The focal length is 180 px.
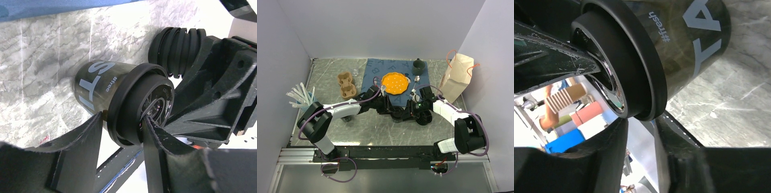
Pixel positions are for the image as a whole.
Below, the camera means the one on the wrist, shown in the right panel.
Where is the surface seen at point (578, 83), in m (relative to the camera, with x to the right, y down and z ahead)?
(-0.334, -0.067, 0.943)

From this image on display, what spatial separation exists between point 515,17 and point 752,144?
0.830 feet

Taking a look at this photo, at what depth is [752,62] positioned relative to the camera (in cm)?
14.0

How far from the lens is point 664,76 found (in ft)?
0.318

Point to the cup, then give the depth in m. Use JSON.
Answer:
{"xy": [693, 33], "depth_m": 0.112}

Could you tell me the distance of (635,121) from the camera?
0.481 metres

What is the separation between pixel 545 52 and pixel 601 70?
37 mm

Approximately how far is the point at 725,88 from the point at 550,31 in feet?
0.579

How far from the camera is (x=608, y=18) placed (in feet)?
0.311

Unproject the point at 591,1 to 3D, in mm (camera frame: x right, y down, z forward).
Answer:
(-28, -52, 98)

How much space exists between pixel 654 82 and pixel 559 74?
3.06 inches

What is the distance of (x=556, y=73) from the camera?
132mm

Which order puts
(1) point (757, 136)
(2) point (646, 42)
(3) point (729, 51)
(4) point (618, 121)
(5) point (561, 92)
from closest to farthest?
(2) point (646, 42)
(4) point (618, 121)
(3) point (729, 51)
(1) point (757, 136)
(5) point (561, 92)

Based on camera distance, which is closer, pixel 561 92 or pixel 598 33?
pixel 598 33

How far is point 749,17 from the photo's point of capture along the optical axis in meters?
0.126

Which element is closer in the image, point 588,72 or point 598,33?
point 598,33

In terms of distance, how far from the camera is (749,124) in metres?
0.173

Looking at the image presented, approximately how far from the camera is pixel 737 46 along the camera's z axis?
144mm
